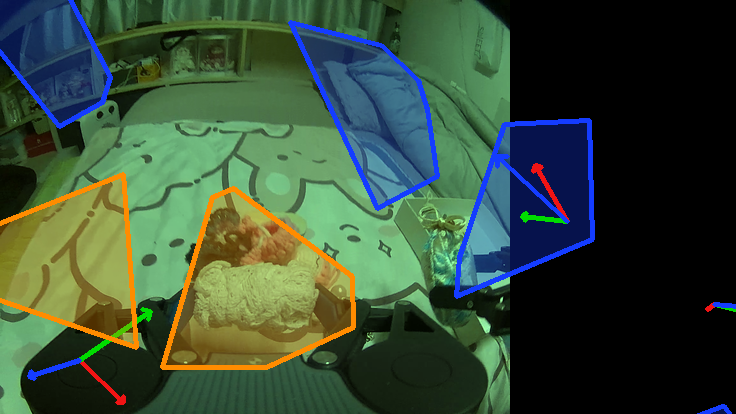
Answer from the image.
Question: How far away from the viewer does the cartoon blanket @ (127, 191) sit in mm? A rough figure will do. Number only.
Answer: 356

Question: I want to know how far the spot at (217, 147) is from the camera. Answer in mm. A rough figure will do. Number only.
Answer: 485

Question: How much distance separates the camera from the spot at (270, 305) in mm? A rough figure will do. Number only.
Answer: 121

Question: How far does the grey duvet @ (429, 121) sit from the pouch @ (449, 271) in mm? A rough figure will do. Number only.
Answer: 729

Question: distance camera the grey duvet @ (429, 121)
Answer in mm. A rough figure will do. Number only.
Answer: 561

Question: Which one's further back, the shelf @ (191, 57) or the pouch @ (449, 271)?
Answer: shelf

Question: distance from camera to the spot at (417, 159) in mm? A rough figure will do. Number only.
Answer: 565

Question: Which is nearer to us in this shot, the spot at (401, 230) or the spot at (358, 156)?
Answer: spot at (401, 230)

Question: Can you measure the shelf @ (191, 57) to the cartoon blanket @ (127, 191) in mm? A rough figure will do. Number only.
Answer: 936

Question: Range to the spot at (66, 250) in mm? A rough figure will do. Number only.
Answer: 251

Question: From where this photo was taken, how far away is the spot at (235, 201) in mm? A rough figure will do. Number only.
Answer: 369

